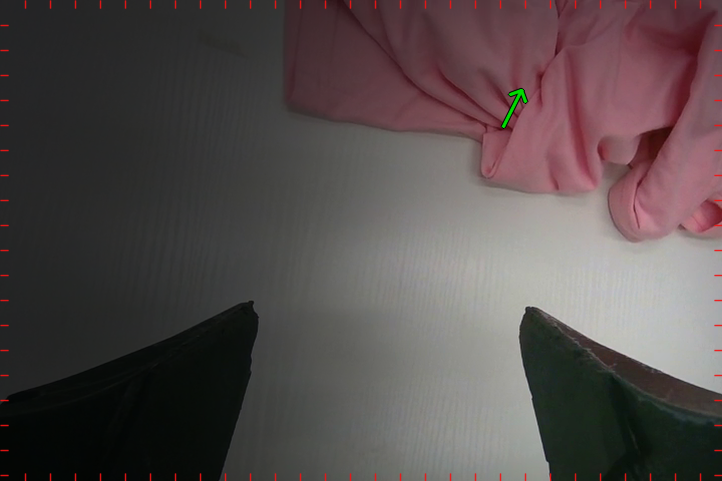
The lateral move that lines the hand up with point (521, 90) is 8 cm right.
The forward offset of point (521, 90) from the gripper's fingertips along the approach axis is 18 cm.
